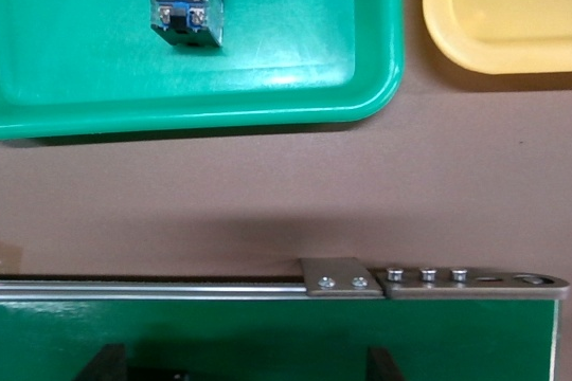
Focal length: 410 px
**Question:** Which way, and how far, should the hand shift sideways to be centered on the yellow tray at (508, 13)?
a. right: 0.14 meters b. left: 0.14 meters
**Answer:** a. right: 0.14 meters

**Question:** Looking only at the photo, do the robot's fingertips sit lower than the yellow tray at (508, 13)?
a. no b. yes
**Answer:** b. yes

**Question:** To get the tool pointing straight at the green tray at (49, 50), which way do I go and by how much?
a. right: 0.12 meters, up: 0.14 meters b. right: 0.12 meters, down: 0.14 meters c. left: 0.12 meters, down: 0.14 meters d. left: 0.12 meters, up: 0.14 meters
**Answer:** d. left: 0.12 meters, up: 0.14 meters

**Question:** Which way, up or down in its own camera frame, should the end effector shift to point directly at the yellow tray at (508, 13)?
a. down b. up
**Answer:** b. up

